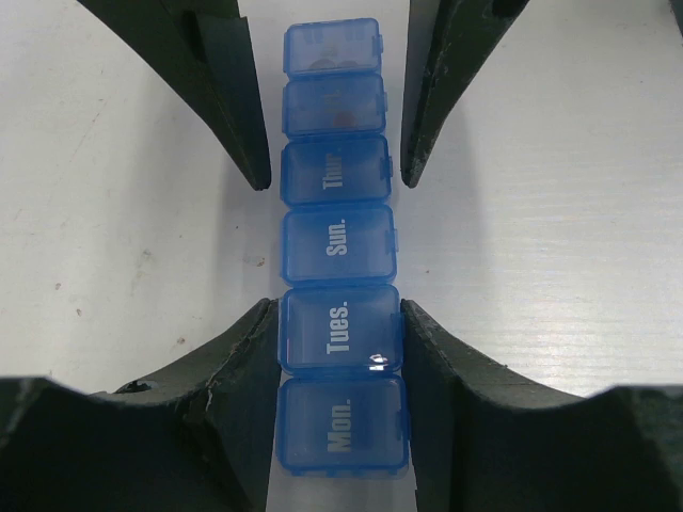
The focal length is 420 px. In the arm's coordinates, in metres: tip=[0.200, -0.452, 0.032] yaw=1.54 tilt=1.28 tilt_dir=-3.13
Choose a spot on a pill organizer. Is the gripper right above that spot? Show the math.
Pill organizer: at (343, 427)
Where the gripper would land: (342, 310)
Offset right in the image ≈ 0.002 m
Offset up in the image ≈ -0.039 m
Image right, in the arm's axes = (cos(yaw), sin(yaw)) = (cos(1.54), sin(1.54)) = (0.031, 1.000)
Image up, in the arm's axes = (-sin(yaw), cos(yaw)) = (-1.000, 0.031)
Move = offset right × image right + offset up × image up = 0.002 × (0.031, 1.000) + (-0.039) × (-1.000, 0.031) = (0.039, 0.001) m
Target = tip + move = (0.200, -0.452) + (0.039, 0.001) = (0.239, -0.451) m
Distance to move = √(0.039² + 0.001²) = 0.039 m
Lined up (within 0.02 m)? 0.039 ≥ 0.02, so no
